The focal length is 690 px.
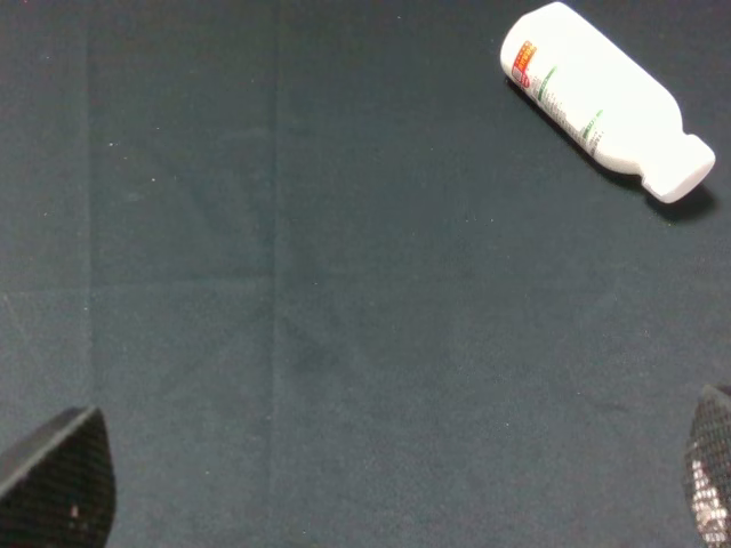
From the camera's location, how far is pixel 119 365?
37.5cm

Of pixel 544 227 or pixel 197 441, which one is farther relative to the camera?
pixel 544 227

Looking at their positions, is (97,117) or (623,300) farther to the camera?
(97,117)

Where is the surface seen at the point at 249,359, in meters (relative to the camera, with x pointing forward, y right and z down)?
(0.379, -0.063, 0.048)

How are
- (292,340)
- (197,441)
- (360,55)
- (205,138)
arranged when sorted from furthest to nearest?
(360,55) > (205,138) > (292,340) > (197,441)

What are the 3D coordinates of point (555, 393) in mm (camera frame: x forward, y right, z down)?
(375, 103, 66)

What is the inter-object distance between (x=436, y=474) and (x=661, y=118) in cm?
25.3

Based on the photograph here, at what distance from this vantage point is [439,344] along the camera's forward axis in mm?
388

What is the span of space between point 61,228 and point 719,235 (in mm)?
400

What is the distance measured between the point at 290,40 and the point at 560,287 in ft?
0.866

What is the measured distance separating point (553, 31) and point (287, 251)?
224mm

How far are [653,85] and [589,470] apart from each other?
24.1 centimetres

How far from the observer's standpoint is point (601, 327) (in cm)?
39.7

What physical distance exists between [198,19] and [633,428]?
403 mm

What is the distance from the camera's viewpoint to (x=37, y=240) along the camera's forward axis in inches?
16.26

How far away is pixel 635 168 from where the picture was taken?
0.432 metres

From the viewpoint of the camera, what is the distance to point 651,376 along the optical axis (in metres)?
0.383

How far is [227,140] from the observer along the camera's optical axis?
1.501 feet

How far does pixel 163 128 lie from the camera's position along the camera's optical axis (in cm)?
46.1

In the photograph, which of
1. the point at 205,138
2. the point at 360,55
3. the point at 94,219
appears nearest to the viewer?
the point at 94,219

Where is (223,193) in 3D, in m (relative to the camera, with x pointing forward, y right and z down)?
(0.435, -0.089, -0.049)

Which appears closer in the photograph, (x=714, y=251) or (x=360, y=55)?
(x=714, y=251)

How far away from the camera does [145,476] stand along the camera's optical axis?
1.132 ft
